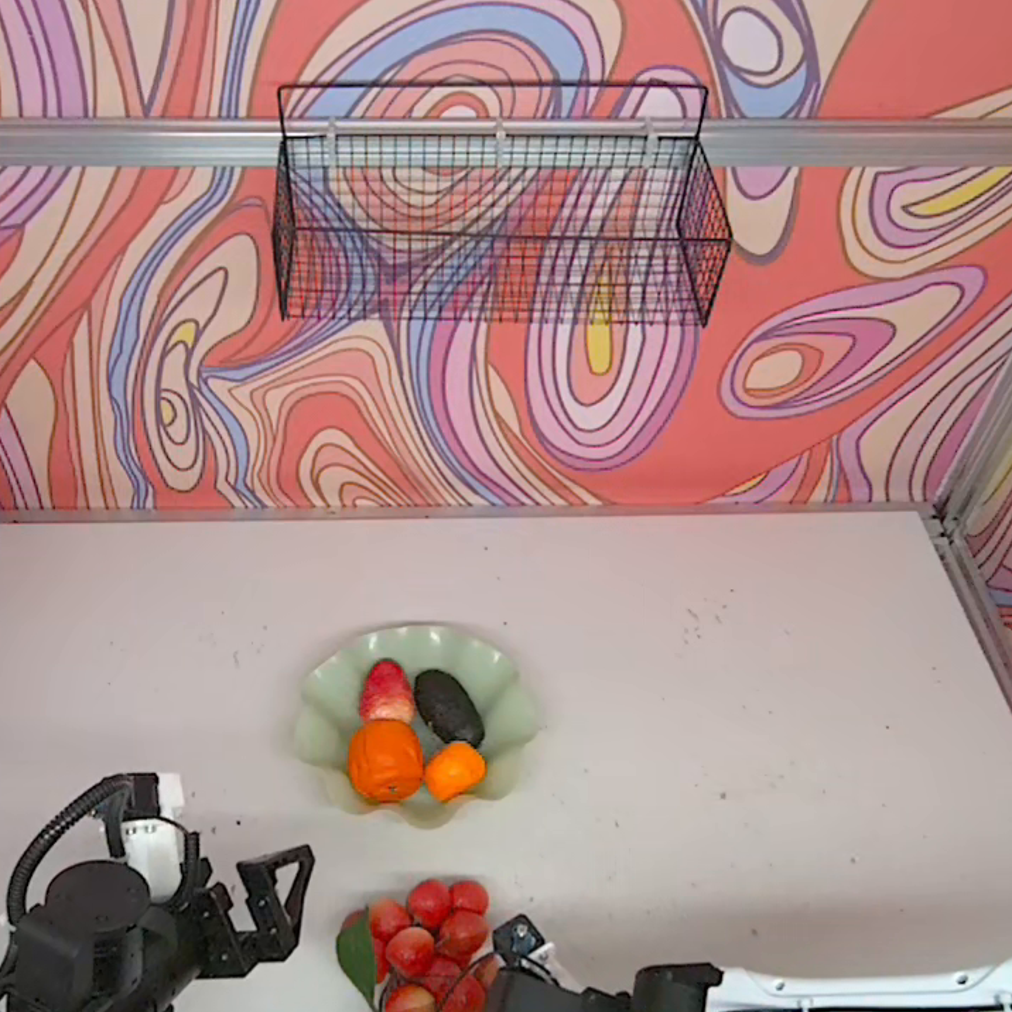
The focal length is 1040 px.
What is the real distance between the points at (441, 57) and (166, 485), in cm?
57.7
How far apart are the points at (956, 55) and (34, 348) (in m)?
0.925
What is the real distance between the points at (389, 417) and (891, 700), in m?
0.616
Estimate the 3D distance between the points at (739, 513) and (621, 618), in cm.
26.1
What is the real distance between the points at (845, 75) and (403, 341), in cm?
47.4
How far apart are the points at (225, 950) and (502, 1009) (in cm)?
18.1
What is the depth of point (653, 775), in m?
1.015
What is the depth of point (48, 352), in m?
1.106
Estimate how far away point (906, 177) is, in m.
0.986
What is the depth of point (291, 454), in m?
1.221
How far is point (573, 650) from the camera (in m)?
1.105
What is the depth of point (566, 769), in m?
1.024
